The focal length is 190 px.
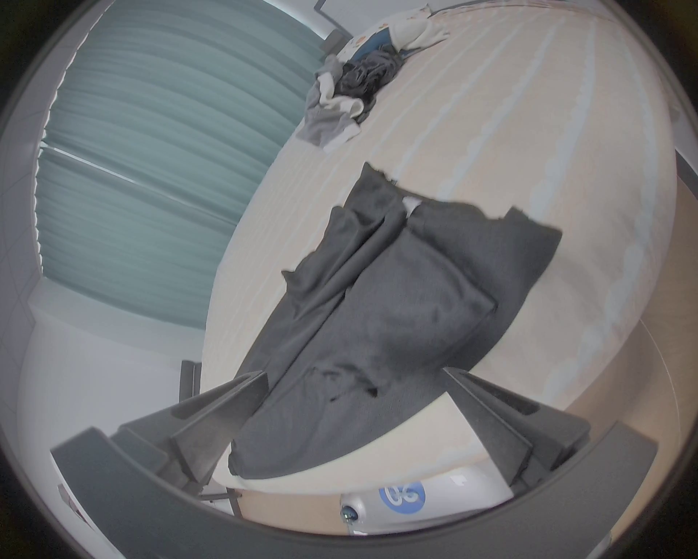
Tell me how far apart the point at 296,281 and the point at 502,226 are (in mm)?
227

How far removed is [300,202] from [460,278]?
36.6 cm

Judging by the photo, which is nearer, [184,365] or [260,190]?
[260,190]

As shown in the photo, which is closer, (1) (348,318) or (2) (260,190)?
(1) (348,318)

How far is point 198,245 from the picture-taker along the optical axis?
1510 millimetres

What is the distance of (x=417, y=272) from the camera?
0.464 feet

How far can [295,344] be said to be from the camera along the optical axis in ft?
0.760

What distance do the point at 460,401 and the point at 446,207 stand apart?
0.444 ft

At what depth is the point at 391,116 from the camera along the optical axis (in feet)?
0.818

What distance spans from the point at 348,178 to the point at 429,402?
30.1 cm

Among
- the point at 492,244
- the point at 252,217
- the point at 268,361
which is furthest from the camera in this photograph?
the point at 252,217

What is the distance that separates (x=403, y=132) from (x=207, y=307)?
263.4cm

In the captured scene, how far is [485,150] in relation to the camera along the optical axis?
0.419 feet

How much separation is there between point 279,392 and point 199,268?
207.1 centimetres

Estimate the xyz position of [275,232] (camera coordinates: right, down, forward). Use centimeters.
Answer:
(-18.4, -12.0, 45.0)

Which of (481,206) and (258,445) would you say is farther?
(258,445)

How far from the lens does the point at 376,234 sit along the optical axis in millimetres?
177

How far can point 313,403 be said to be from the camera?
182 mm

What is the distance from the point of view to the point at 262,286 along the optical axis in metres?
0.398

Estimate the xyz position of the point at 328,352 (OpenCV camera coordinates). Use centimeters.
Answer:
(-2.2, 7.6, 18.9)

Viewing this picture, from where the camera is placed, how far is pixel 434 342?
11.9 centimetres

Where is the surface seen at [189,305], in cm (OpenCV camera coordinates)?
(-194.0, 30.3, 186.3)

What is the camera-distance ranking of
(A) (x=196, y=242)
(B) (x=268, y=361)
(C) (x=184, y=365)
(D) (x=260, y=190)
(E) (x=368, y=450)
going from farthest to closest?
(C) (x=184, y=365) → (A) (x=196, y=242) → (D) (x=260, y=190) → (B) (x=268, y=361) → (E) (x=368, y=450)
